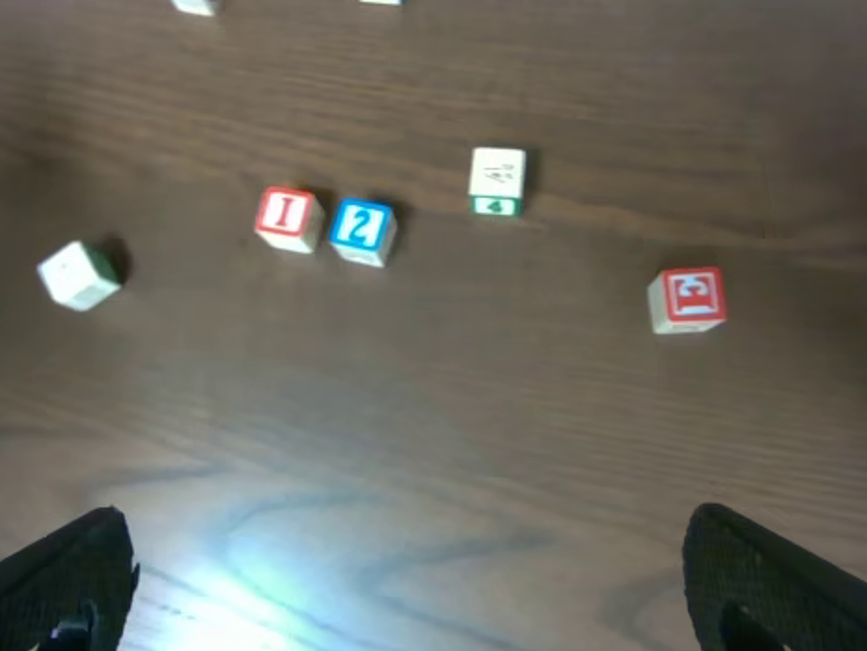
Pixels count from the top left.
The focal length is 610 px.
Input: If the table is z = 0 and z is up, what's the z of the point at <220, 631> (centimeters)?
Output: 0.0 centimetres
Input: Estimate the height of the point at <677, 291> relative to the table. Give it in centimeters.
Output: 3.0 centimetres
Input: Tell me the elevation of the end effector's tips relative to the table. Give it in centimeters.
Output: 26.2 centimetres
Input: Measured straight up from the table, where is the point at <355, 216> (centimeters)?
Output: 3.1 centimetres
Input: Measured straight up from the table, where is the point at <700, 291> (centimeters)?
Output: 3.0 centimetres
